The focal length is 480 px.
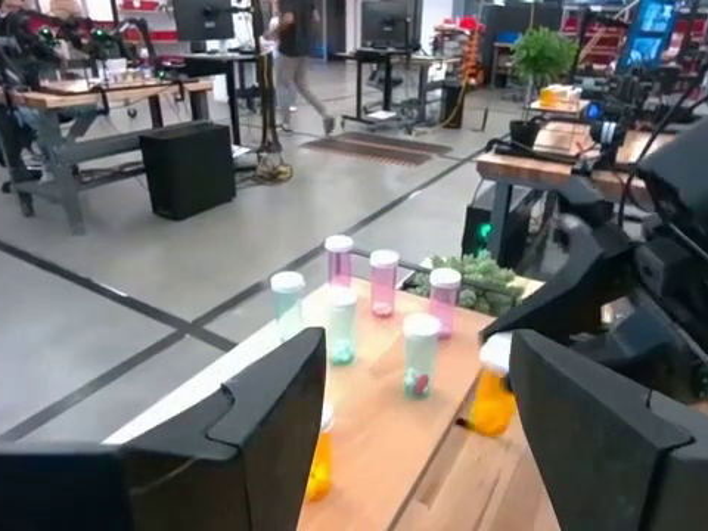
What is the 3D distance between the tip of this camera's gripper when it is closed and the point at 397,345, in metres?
0.324

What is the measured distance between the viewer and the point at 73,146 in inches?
122.80

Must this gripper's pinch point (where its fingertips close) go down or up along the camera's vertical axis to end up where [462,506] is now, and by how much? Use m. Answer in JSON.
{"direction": "down", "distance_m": 0.208}

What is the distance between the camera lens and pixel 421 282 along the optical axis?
0.607 m

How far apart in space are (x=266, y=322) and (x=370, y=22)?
447.4cm

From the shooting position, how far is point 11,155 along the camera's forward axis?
10.700ft

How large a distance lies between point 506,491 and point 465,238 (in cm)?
181.1

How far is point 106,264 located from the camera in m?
2.720

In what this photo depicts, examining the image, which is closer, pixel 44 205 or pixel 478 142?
pixel 44 205

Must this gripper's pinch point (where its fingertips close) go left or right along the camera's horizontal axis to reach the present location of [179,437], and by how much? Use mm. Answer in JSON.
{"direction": "left", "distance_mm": 39}

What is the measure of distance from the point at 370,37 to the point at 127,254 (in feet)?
13.160

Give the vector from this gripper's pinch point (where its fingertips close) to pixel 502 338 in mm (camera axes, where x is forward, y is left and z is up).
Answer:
(143, -63, -19)

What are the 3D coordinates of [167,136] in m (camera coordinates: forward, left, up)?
(3.102, 1.178, 0.819)

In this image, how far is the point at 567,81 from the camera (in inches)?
84.35

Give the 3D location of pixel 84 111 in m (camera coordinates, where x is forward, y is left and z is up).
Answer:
(3.254, 1.774, 1.019)

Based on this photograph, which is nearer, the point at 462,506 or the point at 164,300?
the point at 462,506

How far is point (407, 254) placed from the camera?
2851mm

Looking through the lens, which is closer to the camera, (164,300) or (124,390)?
(124,390)

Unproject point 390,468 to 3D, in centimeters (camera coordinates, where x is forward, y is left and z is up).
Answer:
(30.7, -2.4, -13.1)

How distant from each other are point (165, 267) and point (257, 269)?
0.498m

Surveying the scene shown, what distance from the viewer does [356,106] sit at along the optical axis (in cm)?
584.1

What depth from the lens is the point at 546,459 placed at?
0.087 m

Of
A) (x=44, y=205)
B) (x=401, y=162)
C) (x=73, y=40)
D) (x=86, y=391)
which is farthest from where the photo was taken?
(x=401, y=162)

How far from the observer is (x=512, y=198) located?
6.190 ft

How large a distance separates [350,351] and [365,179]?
383.6 cm

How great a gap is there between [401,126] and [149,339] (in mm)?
4413

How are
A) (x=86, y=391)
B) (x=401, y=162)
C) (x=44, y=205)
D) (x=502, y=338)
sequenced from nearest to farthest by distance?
(x=502, y=338) < (x=86, y=391) < (x=44, y=205) < (x=401, y=162)
